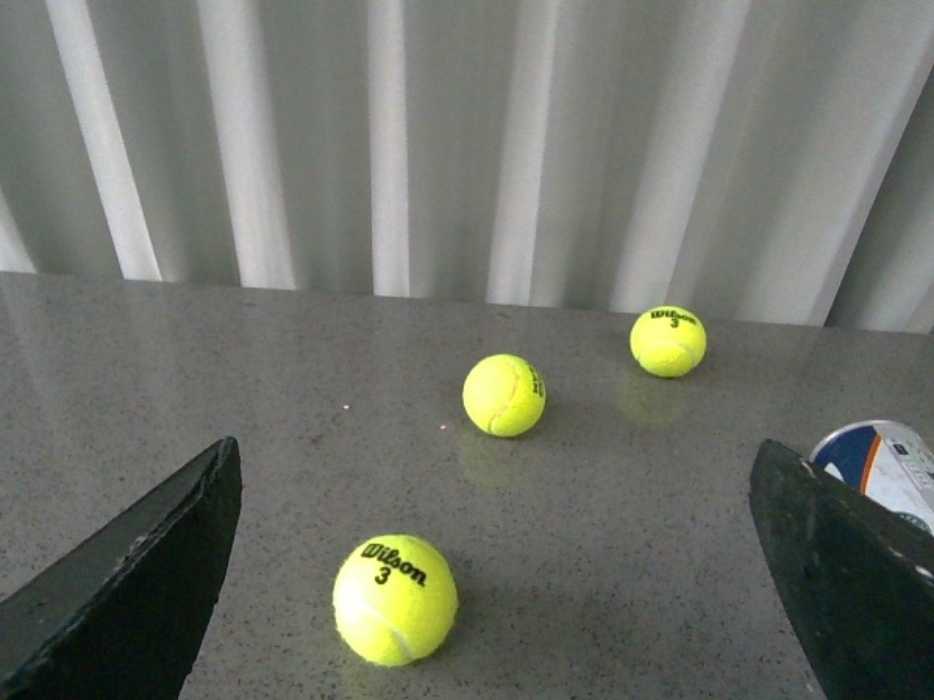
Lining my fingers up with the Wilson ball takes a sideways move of 0.028 meters to the left.
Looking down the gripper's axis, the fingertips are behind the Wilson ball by 0.132 meters.
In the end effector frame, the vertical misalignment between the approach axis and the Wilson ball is 0.208 meters down.
